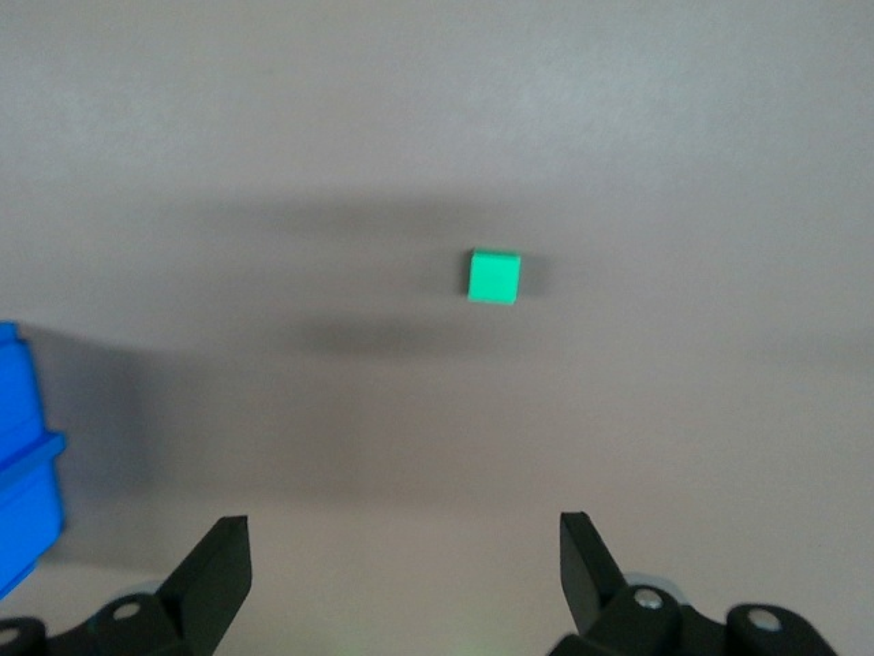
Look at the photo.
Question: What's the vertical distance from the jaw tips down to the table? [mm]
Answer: 293 mm.

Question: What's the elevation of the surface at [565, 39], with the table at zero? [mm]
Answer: 0 mm.

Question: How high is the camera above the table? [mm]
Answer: 426 mm.

